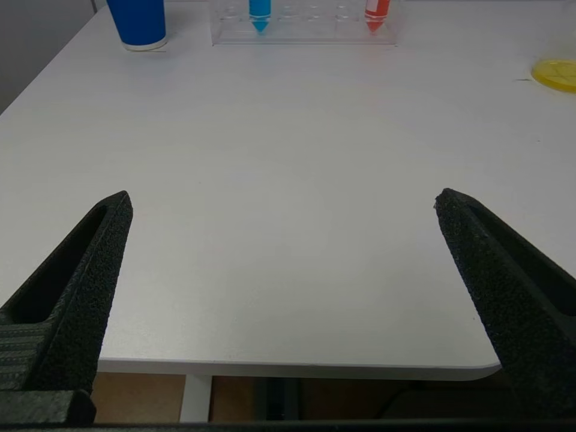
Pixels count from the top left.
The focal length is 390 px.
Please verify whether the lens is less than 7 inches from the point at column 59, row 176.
nope
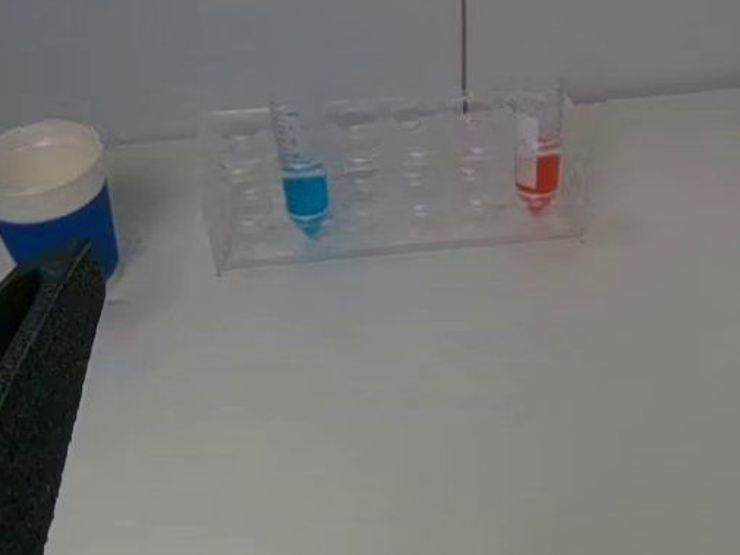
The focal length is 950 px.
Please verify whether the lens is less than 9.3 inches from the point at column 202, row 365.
nope
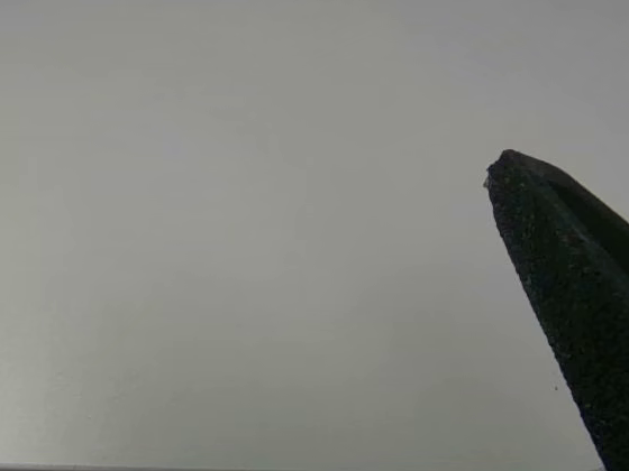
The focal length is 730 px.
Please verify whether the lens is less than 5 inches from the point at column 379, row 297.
nope
